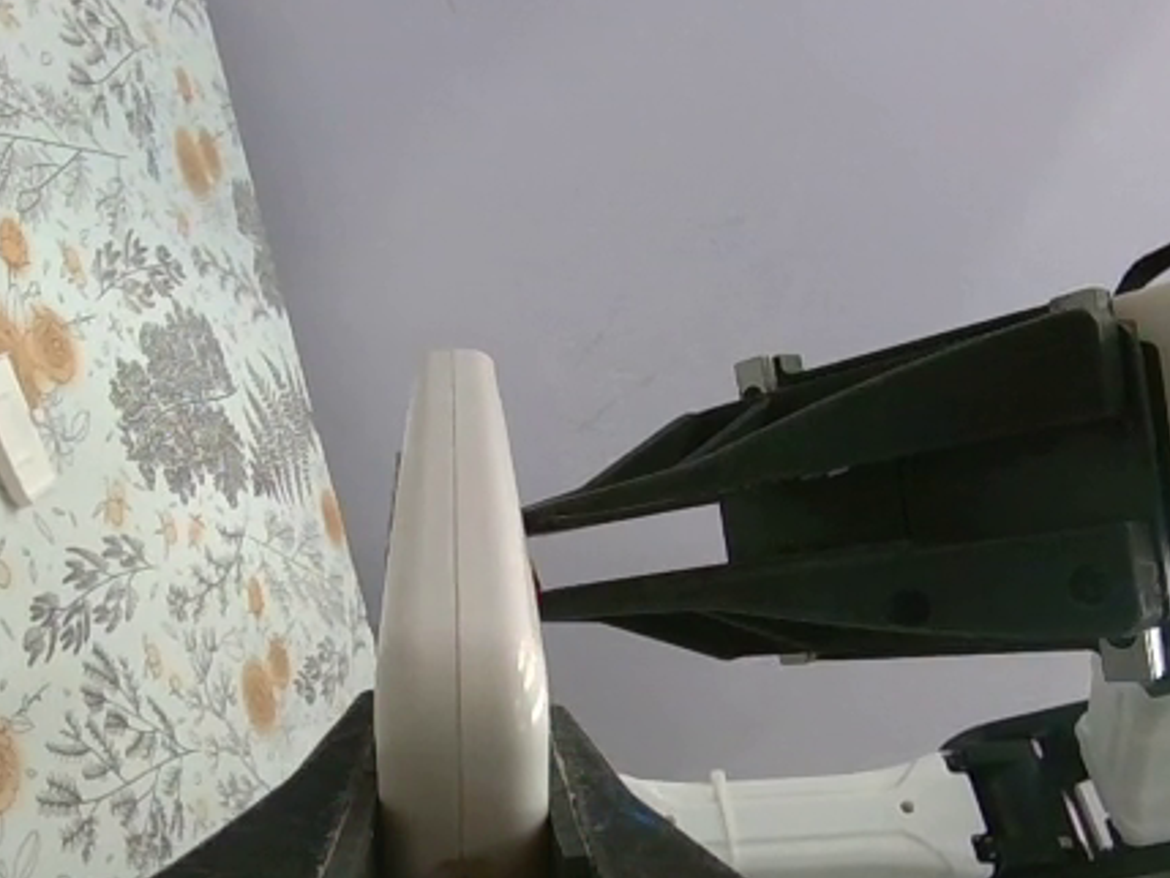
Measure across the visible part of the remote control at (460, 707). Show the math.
Physical span ≈ 1.6 cm
Edges: (375, 707), (549, 707)
Span in the image = 549 − 375 = 174 px
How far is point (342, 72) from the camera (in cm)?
73.2
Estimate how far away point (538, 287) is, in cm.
75.3
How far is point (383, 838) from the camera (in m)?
0.100
